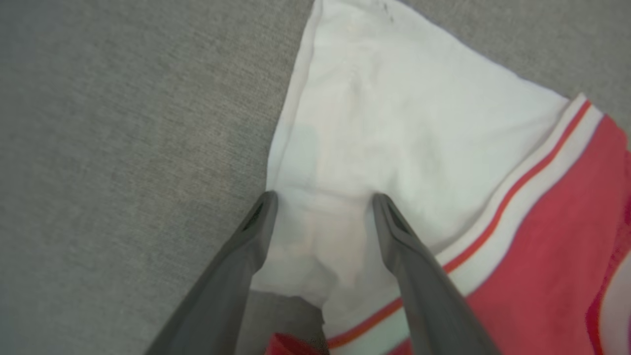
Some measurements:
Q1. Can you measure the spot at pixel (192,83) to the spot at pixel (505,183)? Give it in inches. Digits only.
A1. 5.7

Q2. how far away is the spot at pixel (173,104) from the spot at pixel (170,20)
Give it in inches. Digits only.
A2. 1.3

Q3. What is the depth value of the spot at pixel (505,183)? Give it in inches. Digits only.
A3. 4.3

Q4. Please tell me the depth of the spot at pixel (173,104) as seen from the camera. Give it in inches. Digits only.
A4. 3.8

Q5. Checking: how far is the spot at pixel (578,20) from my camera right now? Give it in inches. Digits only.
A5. 4.4

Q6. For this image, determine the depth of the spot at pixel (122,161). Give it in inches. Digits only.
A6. 3.8

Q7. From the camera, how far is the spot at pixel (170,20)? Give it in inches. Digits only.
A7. 3.7

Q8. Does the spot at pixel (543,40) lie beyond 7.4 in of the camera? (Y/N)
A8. N

